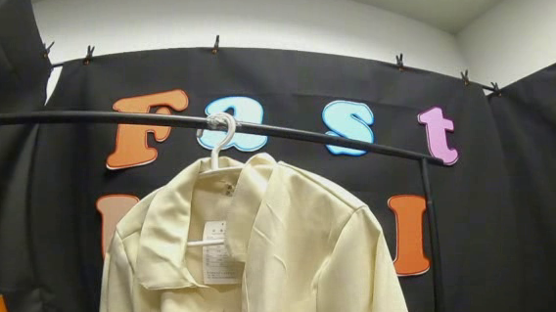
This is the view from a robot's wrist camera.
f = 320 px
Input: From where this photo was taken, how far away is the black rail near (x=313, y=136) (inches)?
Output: 19.4
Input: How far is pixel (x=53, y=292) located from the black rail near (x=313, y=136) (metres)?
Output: 0.993
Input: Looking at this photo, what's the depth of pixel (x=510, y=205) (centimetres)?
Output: 109.5
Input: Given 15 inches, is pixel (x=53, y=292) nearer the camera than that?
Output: No
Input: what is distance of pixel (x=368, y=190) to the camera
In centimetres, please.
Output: 106.9
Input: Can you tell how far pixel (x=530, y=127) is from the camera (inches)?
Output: 43.2
